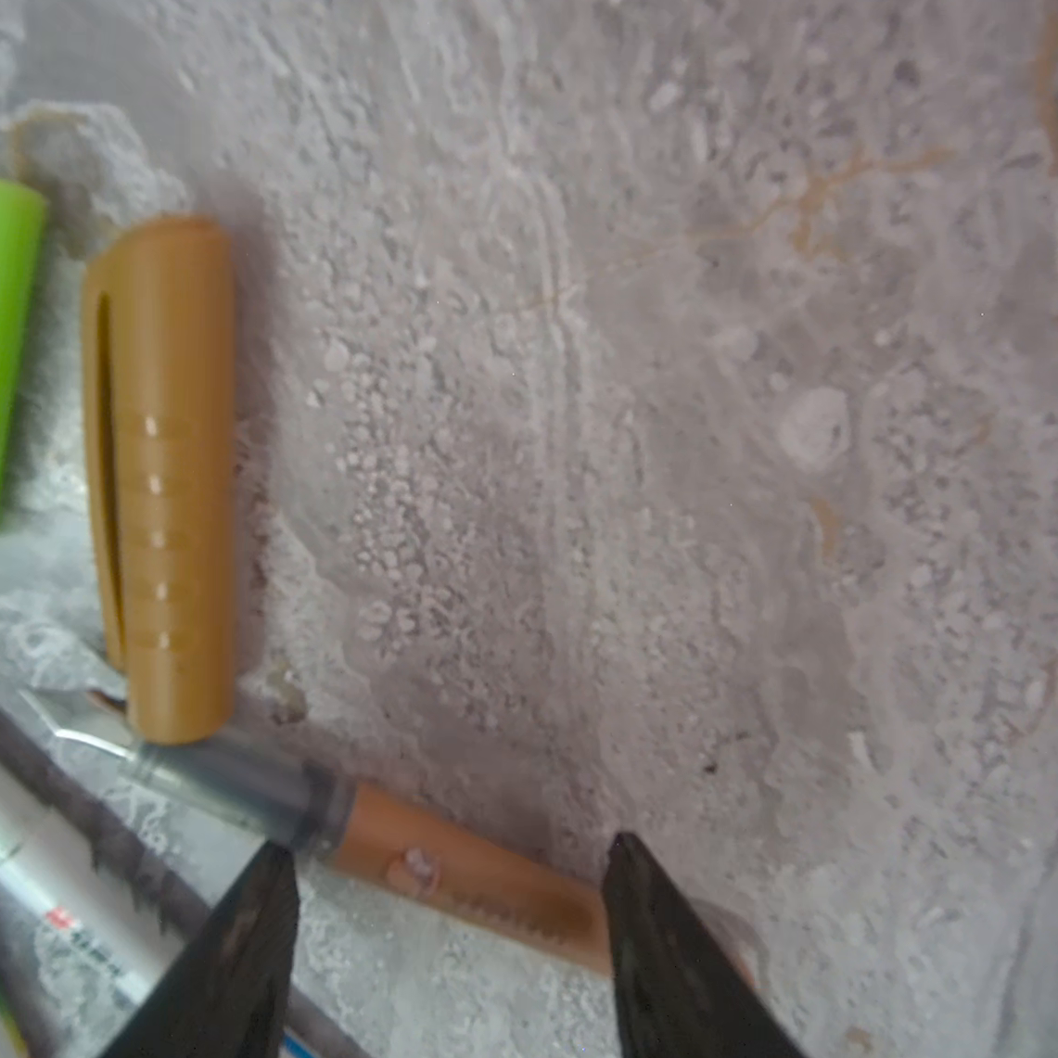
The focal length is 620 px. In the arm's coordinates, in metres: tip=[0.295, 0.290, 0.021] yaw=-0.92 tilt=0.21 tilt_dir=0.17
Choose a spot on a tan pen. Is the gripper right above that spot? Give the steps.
Tan pen: pixel (309, 809)
Going straight down, the gripper lands at: (446, 873)
Error right in the picture ≈ -0.020 m
Error up in the picture ≈ 0.012 m
Picture right, in the arm's axes = (cos(yaw), sin(yaw)) = (cos(-0.92), sin(-0.92)) = (0.606, -0.796)
Picture up, in the arm's axes = (-sin(yaw), cos(yaw)) = (0.796, 0.606)
Move = error right × picture right + error up × picture up = -0.020 × (0.606, -0.796) + 0.012 × (0.796, 0.606) = (-0.003, 0.023) m
Goal = tip + move = (0.295, 0.290) + (-0.003, 0.023) = (0.292, 0.313) m
Distance to move = √((-0.003)² + 0.023²) = 0.023 m
Lined up (within 0.02 m)? 0.023 ≥ 0.02, so no
